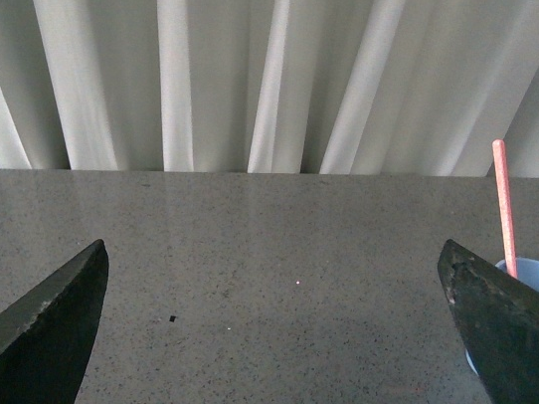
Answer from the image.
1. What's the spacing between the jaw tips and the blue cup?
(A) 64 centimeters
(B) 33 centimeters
B
